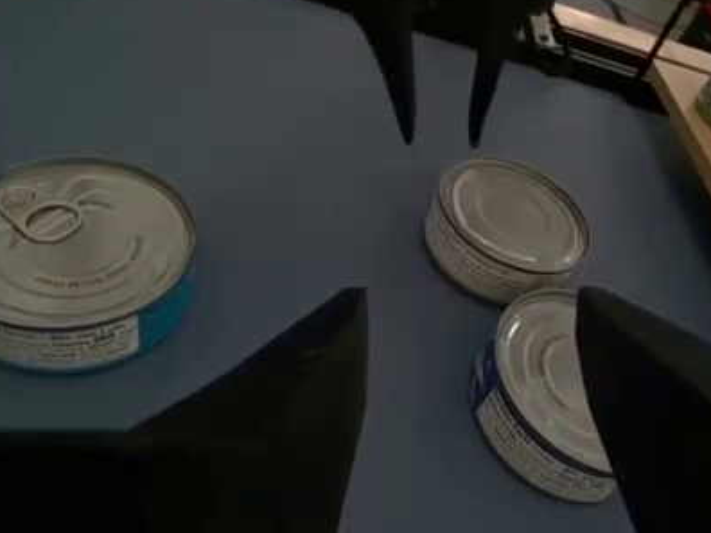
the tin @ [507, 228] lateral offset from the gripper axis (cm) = right 3.5
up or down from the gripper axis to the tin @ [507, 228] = down
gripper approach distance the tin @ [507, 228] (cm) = 17.6
